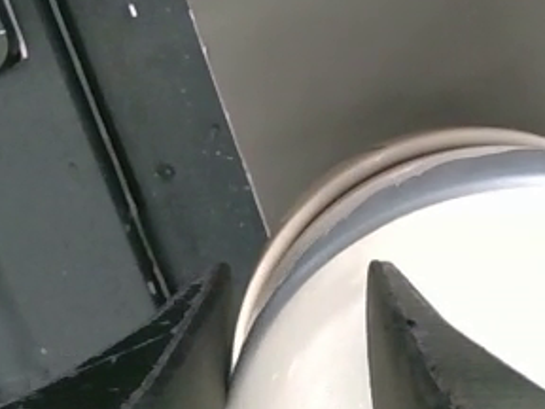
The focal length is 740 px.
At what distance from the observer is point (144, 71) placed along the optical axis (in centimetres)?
24.0

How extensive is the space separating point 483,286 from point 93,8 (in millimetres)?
161

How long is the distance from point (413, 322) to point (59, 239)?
5.99 inches

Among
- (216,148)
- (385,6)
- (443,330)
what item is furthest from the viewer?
(216,148)

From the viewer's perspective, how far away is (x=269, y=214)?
23.7cm

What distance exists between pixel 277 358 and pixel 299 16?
4.94 inches

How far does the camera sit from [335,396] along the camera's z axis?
0.134m

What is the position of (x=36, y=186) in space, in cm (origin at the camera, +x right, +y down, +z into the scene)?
(-7.1, -0.6, 22.8)

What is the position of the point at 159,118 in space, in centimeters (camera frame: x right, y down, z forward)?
(-3.6, -2.8, 24.3)

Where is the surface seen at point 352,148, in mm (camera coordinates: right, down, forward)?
(26, -18, 233)

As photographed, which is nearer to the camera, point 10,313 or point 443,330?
point 443,330

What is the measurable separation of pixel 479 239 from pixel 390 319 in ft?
0.075

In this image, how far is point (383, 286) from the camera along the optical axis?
124 millimetres

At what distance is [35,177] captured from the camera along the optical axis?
227 millimetres

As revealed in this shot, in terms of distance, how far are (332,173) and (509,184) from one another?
0.117 meters

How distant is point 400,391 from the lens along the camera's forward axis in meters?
0.096

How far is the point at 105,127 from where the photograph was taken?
241mm

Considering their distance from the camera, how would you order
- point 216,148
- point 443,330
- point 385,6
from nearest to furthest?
point 443,330
point 385,6
point 216,148

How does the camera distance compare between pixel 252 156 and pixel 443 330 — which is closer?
pixel 443 330

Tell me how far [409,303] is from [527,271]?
24 millimetres

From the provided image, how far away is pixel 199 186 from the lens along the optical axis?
0.249 meters

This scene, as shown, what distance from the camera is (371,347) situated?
0.130 m
